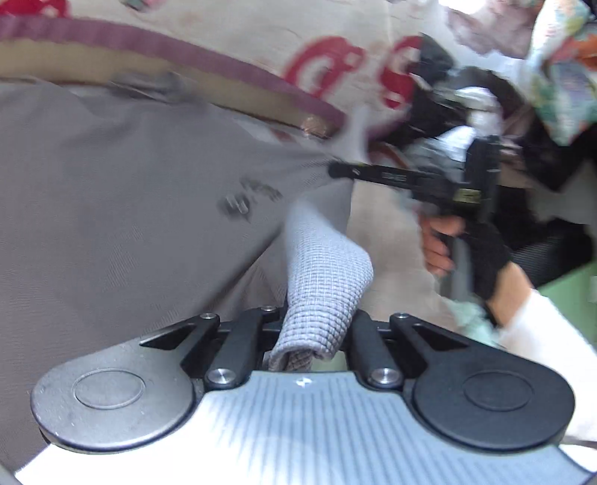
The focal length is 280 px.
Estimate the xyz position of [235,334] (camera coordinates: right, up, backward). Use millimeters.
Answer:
(-21, -32, -81)

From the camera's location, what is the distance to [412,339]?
79 mm

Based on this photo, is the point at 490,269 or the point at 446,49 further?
the point at 446,49

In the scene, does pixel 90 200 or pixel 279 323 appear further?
pixel 90 200

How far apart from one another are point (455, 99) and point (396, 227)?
23.79 inches

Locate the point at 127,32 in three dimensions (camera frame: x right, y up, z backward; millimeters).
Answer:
(-301, 345, -315)

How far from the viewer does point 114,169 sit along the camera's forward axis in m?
0.293

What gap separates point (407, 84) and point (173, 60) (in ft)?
2.132

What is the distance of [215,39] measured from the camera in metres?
0.426

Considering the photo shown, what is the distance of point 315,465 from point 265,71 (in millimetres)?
641

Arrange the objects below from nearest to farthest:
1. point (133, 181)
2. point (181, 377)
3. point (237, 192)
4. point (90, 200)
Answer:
point (181, 377) → point (90, 200) → point (133, 181) → point (237, 192)

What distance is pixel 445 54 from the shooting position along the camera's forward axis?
77.7 cm

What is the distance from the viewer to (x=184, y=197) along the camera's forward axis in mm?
341

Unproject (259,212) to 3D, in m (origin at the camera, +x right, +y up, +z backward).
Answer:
(-0.063, 0.030, -0.412)

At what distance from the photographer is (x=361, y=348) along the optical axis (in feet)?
0.242

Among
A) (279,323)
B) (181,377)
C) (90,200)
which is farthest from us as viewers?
(90,200)

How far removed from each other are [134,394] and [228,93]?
629 millimetres

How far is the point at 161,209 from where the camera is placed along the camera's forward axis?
1.016ft

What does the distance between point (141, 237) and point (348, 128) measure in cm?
63.5

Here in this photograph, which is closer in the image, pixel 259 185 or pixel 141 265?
pixel 141 265

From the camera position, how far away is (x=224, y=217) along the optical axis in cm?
36.2

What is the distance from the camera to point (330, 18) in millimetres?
476

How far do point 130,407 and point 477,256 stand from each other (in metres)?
0.320
